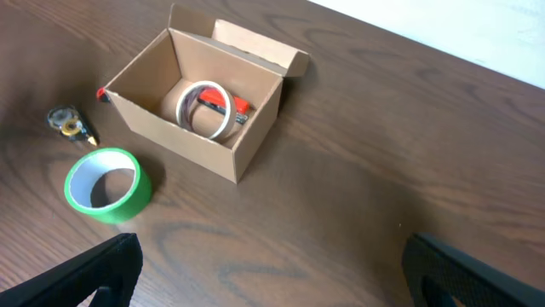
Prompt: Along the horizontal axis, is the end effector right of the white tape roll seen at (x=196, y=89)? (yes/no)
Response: yes

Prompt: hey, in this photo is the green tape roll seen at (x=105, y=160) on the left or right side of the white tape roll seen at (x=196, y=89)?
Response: left

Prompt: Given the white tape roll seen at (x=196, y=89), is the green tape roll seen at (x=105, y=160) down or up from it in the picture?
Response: down

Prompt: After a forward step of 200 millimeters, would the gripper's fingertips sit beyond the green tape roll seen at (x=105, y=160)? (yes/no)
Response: no

